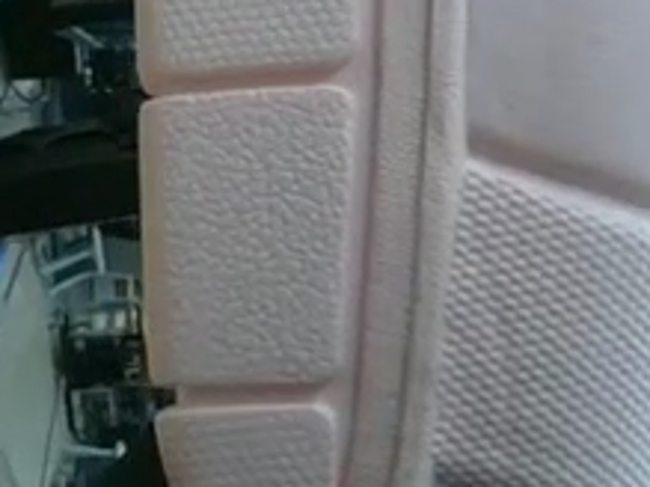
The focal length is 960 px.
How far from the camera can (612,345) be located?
85mm

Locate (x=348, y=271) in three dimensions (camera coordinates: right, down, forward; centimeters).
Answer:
(0.2, 0.2, 8.2)

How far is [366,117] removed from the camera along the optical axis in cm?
8.2

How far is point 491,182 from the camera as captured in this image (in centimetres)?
8.3

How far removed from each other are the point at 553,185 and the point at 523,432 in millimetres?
21

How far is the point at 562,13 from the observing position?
0.082m

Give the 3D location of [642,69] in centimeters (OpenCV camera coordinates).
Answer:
(2.5, -1.4, 8.4)

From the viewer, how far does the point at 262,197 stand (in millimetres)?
82

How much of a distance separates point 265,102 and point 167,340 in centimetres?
2.2

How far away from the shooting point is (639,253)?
0.278ft

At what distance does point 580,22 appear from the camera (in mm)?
82

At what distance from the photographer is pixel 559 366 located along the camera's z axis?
0.278 ft

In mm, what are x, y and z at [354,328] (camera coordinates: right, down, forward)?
(2, 7, 83)

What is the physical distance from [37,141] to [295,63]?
0.434m

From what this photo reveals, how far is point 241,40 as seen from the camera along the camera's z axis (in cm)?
8.1

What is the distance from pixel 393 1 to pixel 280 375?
0.106ft
